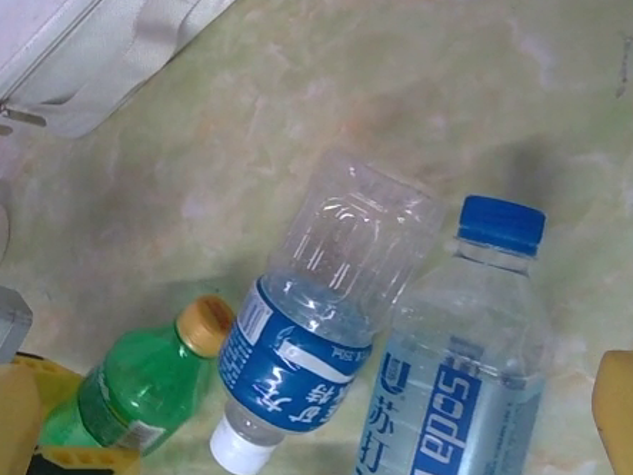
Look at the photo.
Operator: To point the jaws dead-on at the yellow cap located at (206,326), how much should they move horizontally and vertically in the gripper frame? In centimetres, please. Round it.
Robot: 5 left; 12 down
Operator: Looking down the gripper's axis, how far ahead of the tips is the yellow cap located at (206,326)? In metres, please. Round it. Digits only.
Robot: 0.16
